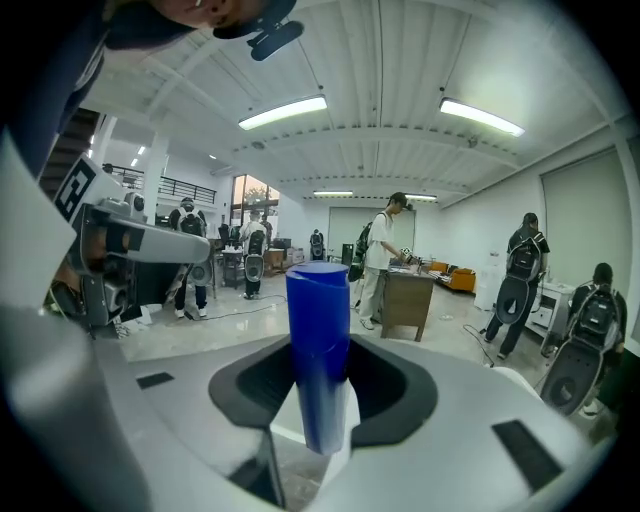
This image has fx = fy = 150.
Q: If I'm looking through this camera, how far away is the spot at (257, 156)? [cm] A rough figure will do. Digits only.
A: 282
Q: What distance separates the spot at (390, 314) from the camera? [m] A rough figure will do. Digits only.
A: 1.50
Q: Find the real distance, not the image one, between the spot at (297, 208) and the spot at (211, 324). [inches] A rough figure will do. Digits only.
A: 192
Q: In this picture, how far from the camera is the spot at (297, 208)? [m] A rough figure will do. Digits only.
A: 5.55
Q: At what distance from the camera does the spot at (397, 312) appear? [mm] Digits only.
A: 1471
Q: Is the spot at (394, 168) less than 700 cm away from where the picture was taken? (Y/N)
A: Y
